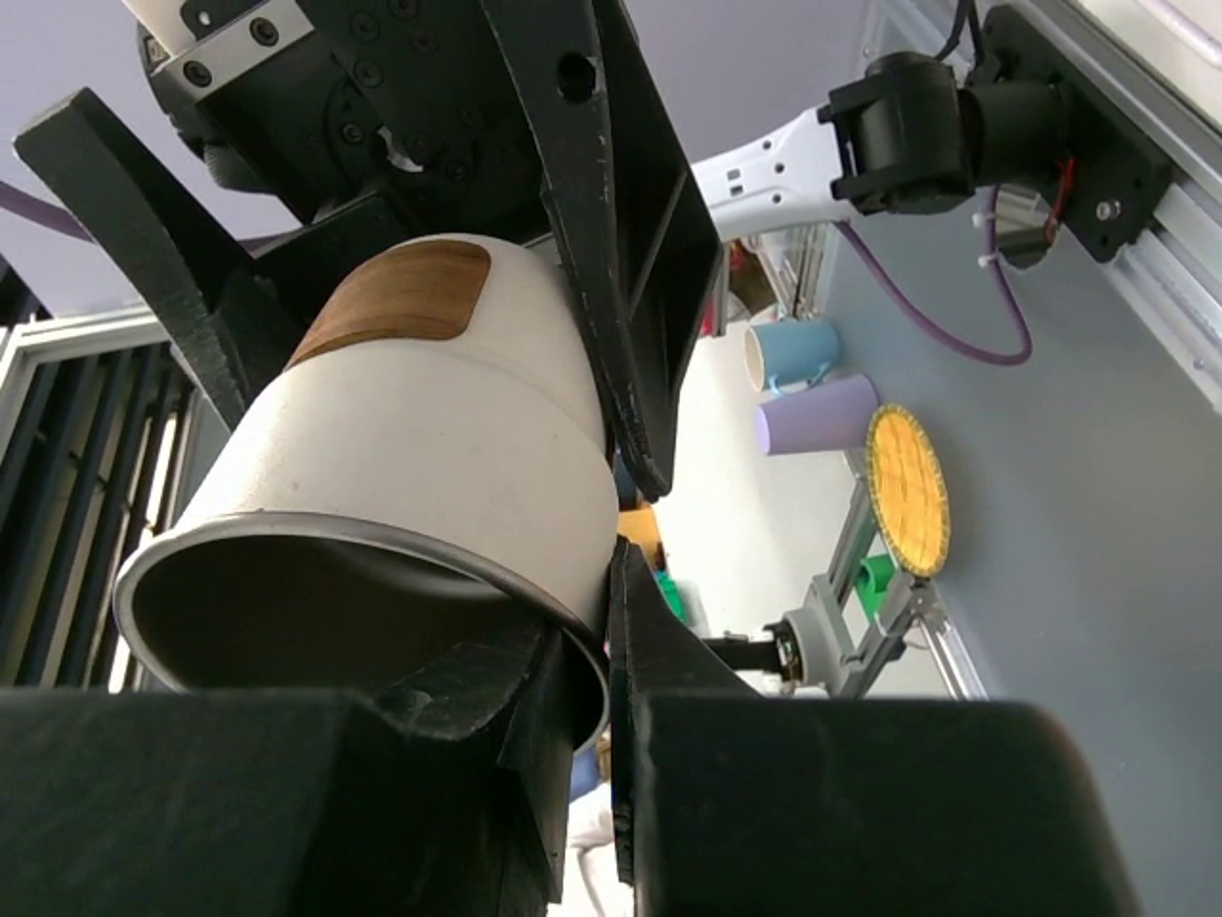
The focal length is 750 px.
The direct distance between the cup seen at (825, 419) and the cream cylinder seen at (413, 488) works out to 79.1 centimetres.
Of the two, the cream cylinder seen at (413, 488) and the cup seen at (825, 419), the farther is the cup.
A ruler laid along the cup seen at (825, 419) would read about 14.3 centimetres.
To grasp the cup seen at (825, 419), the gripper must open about 7.3 centimetres.
